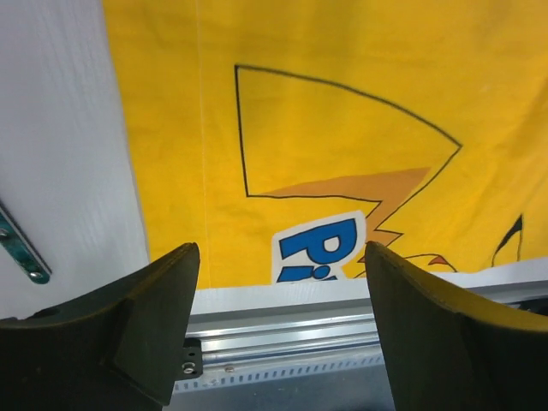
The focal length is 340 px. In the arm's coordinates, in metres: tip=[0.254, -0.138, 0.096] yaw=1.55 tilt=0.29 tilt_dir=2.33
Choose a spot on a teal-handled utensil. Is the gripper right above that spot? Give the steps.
Teal-handled utensil: at (21, 248)
Where the gripper would land: (255, 159)
Offset right in the picture ~ -0.160 m
Offset up in the picture ~ -0.049 m
Picture right, in the arm's axes = (cos(yaw), sin(yaw)) = (cos(1.55), sin(1.55)) = (0.021, 1.000)
Picture up, in the arm's axes = (-sin(yaw), cos(yaw)) = (-1.000, 0.021)
Move = offset right * picture right + offset up * picture up = -0.160 * (0.021, 1.000) + (-0.049) * (-1.000, 0.021) = (0.046, -0.161) m
Goal = tip + move = (0.254, -0.138) + (0.046, -0.161) = (0.300, -0.299) m
Length of the move = sqrt(0.046**2 + (-0.161)**2) = 0.167 m
Lined up (within 0.02 m)? 0.167 >= 0.02, so no
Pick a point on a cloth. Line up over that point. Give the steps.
Cloth: at (342, 111)
Where the gripper would land: (255, 159)
Offset right in the picture ~ 0.053 m
Offset up in the picture ~ 0.027 m
Picture right, in the arm's axes = (cos(yaw), sin(yaw)) = (cos(1.55), sin(1.55)) = (0.021, 1.000)
Picture up, in the arm's axes = (-sin(yaw), cos(yaw)) = (-1.000, 0.021)
Move = offset right * picture right + offset up * picture up = 0.053 * (0.021, 1.000) + 0.027 * (-1.000, 0.021) = (-0.026, 0.054) m
Goal = tip + move = (0.254, -0.138) + (-0.026, 0.054) = (0.228, -0.084) m
Length of the move = sqrt((-0.026)**2 + 0.054**2) = 0.060 m
Already lined up (within 0.02 m)? 0.060 >= 0.02, so no
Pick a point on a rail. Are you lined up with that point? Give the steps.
Rail: at (282, 330)
Where the gripper would land: (255, 159)
Offset right in the picture ~ 0.020 m
Offset up in the picture ~ -0.225 m
Picture right, in the arm's axes = (cos(yaw), sin(yaw)) = (cos(1.55), sin(1.55)) = (0.021, 1.000)
Picture up, in the arm's axes = (-sin(yaw), cos(yaw)) = (-1.000, 0.021)
Move = offset right * picture right + offset up * picture up = 0.020 * (0.021, 1.000) + (-0.225) * (-1.000, 0.021) = (0.225, 0.015) m
Goal = tip + move = (0.254, -0.138) + (0.225, 0.015) = (0.479, -0.123) m
Length of the move = sqrt(0.225**2 + 0.015**2) = 0.225 m
Lined up (within 0.02 m)? 0.225 >= 0.02, so no
